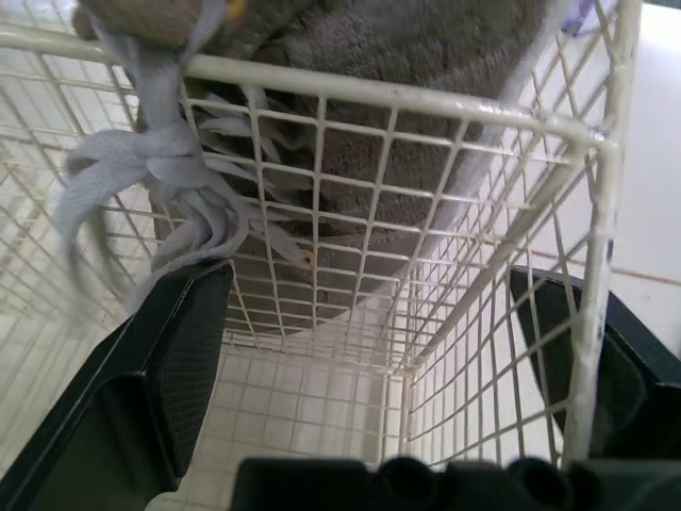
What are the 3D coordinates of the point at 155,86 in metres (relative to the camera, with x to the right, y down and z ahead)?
(-0.034, -0.031, 0.074)

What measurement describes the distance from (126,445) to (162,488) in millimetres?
15

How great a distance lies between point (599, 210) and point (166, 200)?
0.09 meters

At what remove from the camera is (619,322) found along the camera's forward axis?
2.68 inches

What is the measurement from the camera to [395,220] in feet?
0.38

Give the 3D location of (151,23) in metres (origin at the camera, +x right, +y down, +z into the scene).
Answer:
(-0.031, -0.038, 0.067)

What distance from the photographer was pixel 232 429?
197 millimetres

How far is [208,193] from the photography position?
94mm

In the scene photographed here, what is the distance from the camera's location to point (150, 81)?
74 millimetres

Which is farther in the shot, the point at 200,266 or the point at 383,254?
the point at 383,254

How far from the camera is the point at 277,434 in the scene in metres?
0.20

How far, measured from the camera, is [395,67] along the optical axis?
0.291ft

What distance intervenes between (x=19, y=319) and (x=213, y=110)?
21.5cm

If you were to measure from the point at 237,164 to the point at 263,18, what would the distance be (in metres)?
0.03

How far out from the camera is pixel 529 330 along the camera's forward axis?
9.3 cm

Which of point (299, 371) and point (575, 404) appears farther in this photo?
point (299, 371)

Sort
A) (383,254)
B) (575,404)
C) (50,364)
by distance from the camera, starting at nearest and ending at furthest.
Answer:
(575,404)
(383,254)
(50,364)

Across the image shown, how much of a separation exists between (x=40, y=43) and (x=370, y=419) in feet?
0.64

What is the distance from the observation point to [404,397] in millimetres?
215

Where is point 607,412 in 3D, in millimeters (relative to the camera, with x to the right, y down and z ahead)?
(43, 25, 66)

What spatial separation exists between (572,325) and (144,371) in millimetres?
70

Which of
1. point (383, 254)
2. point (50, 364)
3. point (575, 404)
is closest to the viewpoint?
point (575, 404)

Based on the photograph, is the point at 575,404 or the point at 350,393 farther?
the point at 350,393
